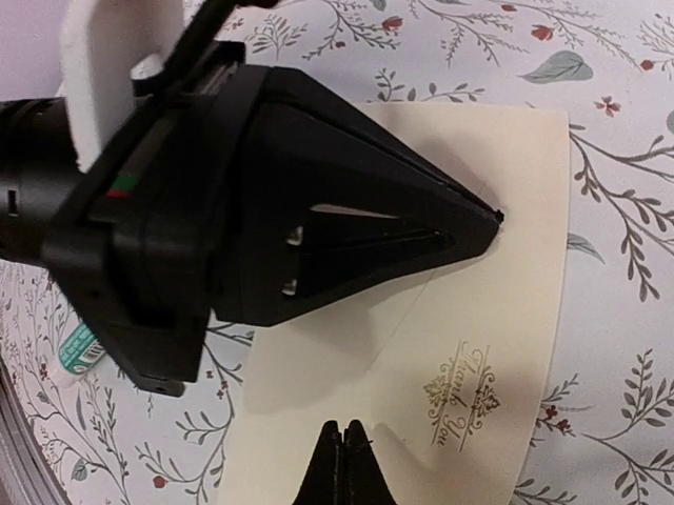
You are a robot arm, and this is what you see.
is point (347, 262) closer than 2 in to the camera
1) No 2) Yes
1
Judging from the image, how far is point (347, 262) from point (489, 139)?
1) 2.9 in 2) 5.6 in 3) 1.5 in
1
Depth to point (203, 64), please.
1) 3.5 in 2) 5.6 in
1
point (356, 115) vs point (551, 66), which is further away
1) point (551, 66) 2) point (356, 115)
1
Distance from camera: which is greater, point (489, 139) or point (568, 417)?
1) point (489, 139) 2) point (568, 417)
1
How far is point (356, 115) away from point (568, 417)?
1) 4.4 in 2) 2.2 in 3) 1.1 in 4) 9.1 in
1
